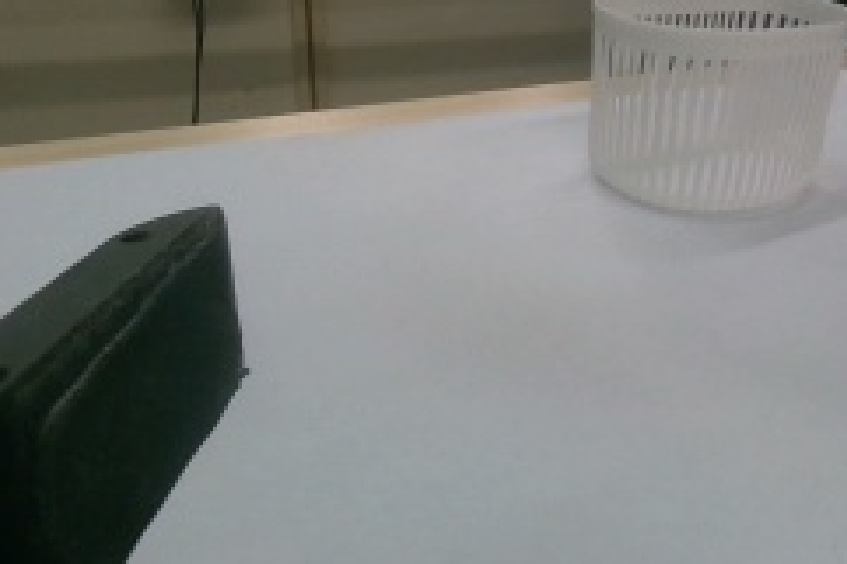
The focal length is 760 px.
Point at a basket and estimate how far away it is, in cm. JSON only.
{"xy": [719, 57], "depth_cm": 33.4}
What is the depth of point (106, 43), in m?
1.333
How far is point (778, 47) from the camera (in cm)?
33.7
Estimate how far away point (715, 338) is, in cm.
28.5
